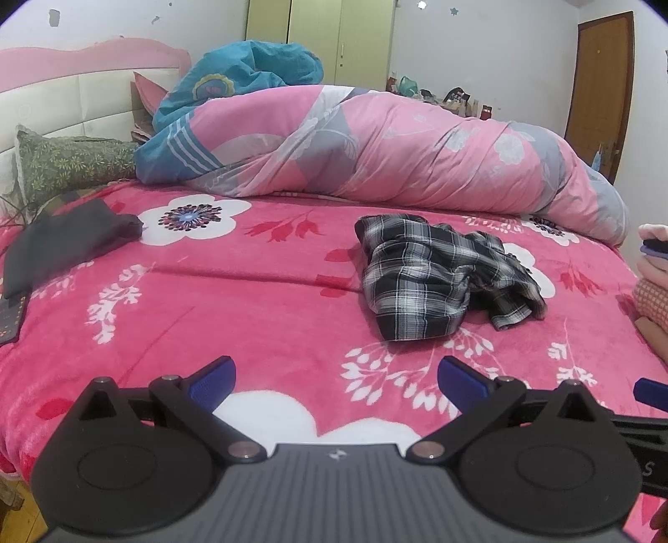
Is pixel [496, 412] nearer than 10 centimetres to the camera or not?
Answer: Yep
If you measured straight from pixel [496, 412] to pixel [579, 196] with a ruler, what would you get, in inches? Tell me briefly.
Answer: The straight-line distance between pixel [496, 412] and pixel [579, 196] is 38.8 inches.
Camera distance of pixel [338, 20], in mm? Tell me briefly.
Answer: Pixel [338, 20] is at a depth of 1757 millimetres.
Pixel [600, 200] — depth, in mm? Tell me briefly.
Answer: From where the picture was taken, pixel [600, 200] is about 718 millimetres away.
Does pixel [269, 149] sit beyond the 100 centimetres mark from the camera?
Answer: Nope
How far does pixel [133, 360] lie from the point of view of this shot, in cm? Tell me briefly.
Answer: Pixel [133, 360] lies at roughly 27.8 centimetres from the camera.
